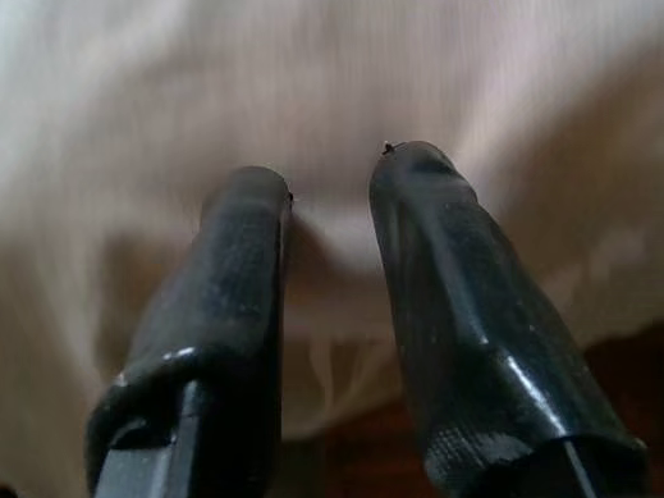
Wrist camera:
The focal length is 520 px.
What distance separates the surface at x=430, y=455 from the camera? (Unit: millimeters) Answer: Approximately 66 millimeters.
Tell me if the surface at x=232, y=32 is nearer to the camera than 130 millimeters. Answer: yes
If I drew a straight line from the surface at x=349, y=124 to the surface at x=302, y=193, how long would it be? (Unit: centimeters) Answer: That's roughly 1.7 centimeters.
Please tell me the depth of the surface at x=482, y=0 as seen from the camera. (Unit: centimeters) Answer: It's about 9.7 centimeters away.
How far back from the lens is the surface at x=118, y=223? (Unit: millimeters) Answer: Approximately 104 millimeters.
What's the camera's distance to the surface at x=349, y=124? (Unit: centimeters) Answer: The surface at x=349, y=124 sits about 10.0 centimeters away.
